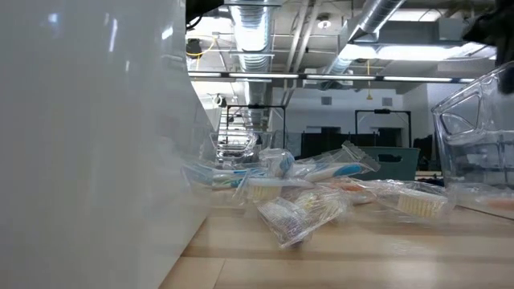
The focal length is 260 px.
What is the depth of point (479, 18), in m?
0.295
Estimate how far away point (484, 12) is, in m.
0.293
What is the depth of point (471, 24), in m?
0.311
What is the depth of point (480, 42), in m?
0.321
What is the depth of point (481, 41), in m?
0.321
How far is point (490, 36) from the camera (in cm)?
31.2
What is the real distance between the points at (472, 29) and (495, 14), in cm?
2.3
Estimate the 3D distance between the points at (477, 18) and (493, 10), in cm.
1.4
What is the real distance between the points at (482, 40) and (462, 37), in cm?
2.2
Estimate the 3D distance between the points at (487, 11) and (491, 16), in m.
0.007
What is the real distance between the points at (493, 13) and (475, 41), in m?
0.039
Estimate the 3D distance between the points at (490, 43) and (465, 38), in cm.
2.7
